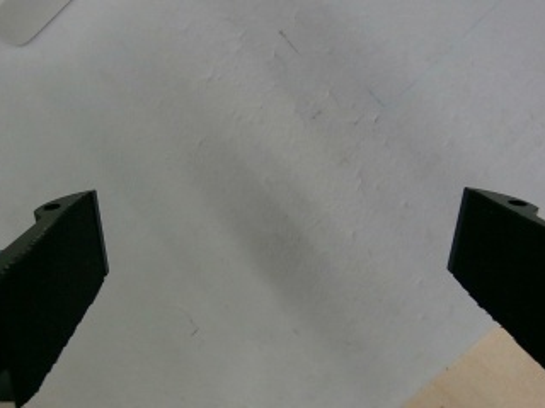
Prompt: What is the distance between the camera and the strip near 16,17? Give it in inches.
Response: 6

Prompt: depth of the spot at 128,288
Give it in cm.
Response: 19

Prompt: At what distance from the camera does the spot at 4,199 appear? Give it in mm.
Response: 183

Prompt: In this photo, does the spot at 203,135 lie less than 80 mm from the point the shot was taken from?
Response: No

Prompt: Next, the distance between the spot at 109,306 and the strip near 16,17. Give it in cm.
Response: 15

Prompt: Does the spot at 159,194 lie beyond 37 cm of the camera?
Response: No

